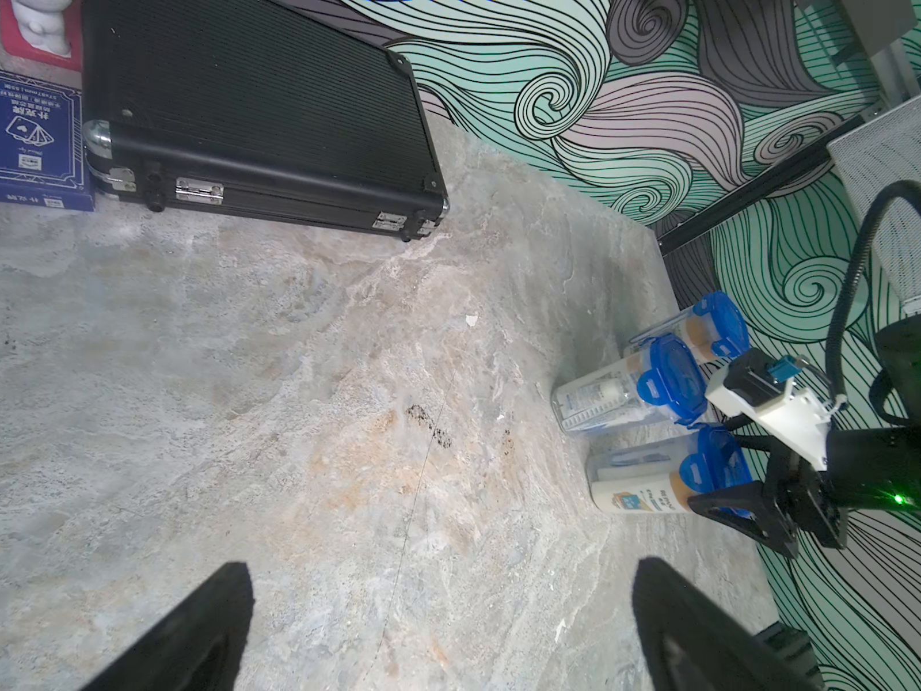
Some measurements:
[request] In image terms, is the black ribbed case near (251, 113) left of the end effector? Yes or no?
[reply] Yes
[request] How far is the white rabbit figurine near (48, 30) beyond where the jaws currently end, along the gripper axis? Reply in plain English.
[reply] 29.6 cm or so.
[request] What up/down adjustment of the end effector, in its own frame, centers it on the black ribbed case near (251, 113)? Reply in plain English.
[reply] 10.9 cm up in the tool frame.
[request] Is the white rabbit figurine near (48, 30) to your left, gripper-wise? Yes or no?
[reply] Yes
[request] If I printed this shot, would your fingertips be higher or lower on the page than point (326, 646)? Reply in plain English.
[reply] In the shot, the fingertips appear higher than point (326, 646).
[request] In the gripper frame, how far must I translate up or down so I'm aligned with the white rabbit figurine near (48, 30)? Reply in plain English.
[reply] Should be 15.9 cm up.
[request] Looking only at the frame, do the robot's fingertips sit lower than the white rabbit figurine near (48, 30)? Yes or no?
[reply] Yes.
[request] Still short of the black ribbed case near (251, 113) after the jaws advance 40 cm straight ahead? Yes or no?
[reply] No
